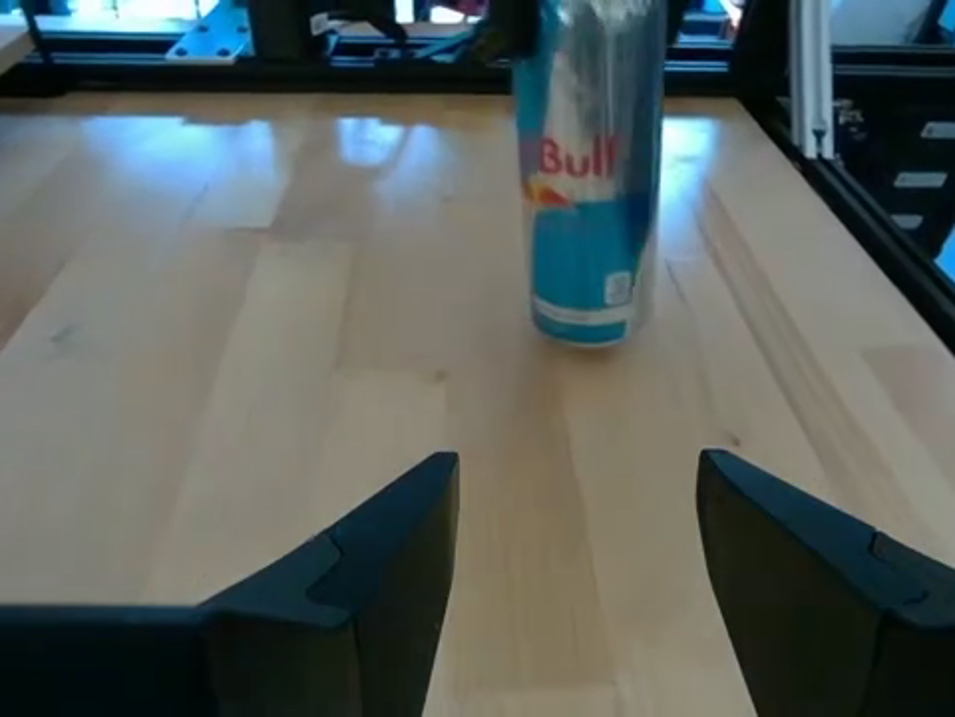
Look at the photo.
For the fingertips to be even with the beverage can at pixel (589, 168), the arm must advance 5.4 in.
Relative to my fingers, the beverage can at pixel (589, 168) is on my right.
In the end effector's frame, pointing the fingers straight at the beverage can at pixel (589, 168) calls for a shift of 0.7 in right and 1.7 in up.
